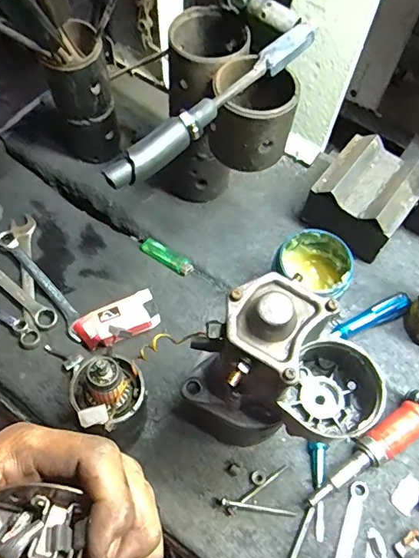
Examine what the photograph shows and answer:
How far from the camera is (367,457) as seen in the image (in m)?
0.52

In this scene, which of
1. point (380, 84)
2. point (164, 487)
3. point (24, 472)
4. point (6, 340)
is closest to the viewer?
point (24, 472)

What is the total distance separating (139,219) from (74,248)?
104mm

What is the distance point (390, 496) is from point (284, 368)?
32.3 centimetres

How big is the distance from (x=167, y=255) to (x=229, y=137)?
0.20 m

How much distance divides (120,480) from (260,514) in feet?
1.24

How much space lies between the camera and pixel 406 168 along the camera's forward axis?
65.1 centimetres

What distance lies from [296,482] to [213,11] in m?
0.55

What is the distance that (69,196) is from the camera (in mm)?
763

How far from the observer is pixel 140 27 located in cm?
67.3

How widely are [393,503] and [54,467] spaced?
459 millimetres

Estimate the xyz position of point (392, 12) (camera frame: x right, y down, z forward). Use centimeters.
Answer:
(34.0, -49.3, 94.5)

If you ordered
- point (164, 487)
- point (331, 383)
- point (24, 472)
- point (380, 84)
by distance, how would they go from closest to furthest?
1. point (24, 472)
2. point (331, 383)
3. point (164, 487)
4. point (380, 84)

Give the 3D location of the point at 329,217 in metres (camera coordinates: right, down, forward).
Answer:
(0.160, -0.080, 0.645)

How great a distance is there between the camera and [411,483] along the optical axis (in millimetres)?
529

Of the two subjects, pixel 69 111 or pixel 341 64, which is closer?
pixel 69 111

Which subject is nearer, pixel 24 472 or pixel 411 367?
pixel 24 472

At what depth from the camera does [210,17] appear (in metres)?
0.56

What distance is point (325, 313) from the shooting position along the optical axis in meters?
0.33

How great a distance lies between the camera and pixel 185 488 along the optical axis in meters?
0.52

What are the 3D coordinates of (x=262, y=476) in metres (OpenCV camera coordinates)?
(0.062, 0.230, 0.530)

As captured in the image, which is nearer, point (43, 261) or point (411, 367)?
point (411, 367)

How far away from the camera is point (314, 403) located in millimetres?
404
